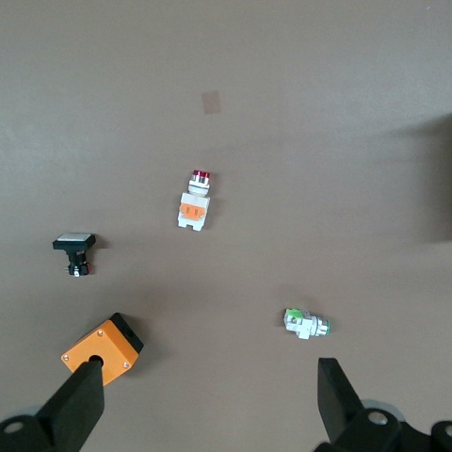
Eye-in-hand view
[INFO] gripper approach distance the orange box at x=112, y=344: 33.4 centimetres
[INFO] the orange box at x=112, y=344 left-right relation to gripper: left
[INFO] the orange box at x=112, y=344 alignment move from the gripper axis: 16.2 centimetres to the left, 12.7 centimetres down
